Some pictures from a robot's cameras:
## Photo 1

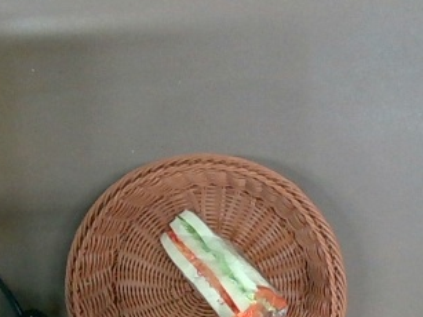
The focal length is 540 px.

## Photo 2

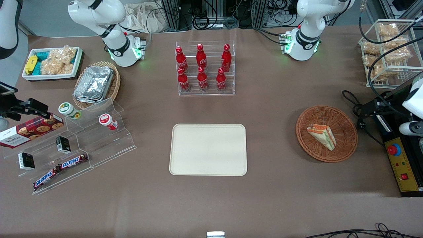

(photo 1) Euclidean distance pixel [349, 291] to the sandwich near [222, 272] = 17.6 centimetres
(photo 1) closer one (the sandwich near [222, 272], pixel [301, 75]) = the sandwich near [222, 272]
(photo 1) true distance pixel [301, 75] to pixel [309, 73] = 0.9 centimetres
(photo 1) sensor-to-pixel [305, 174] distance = 58.2 centimetres
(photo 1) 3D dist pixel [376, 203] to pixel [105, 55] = 33.4 centimetres
